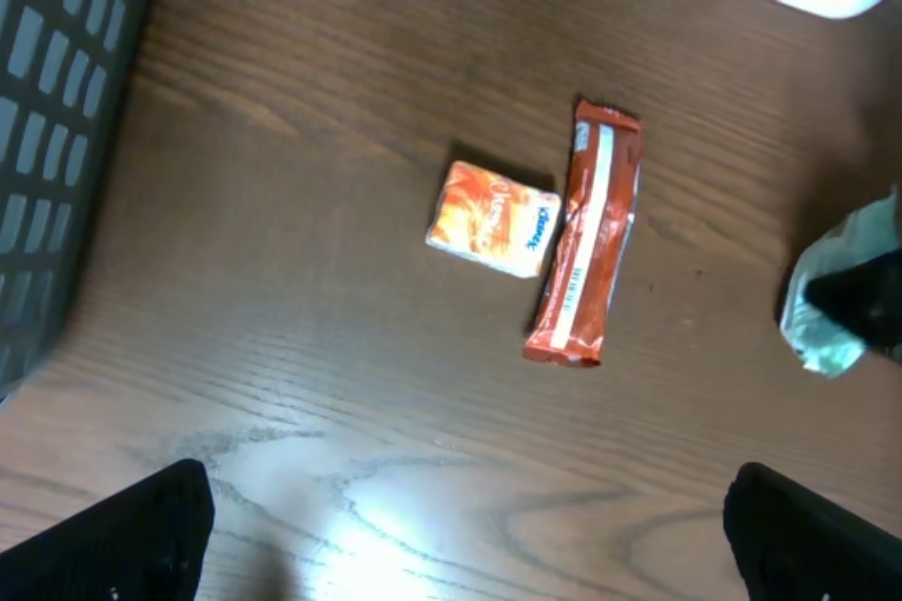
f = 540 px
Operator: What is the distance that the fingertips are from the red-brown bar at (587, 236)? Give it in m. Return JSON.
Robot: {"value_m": 0.273}
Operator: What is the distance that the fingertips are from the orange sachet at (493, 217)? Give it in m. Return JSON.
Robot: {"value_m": 0.253}
